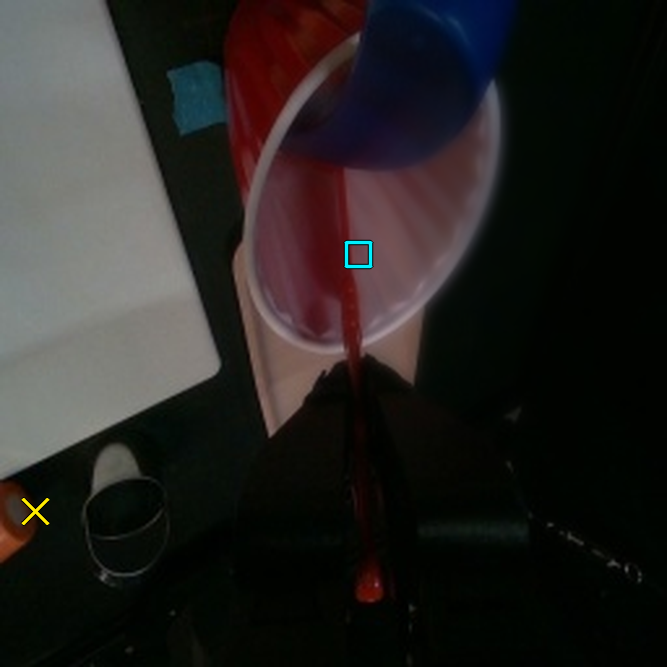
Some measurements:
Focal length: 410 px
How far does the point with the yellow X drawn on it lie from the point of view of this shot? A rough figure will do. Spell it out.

Thirty-one centimetres.

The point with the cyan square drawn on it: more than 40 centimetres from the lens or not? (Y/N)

N.

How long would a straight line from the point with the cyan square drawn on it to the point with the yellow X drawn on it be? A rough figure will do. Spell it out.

Twenty-nine centimetres.

